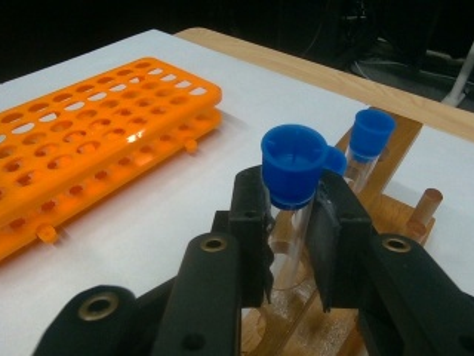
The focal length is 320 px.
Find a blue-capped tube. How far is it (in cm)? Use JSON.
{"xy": [374, 126], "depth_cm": 13.1}
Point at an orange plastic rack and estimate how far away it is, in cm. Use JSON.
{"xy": [37, 159], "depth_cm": 23.6}
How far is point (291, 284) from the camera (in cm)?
10.0
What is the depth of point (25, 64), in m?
0.95
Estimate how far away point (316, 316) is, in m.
0.18
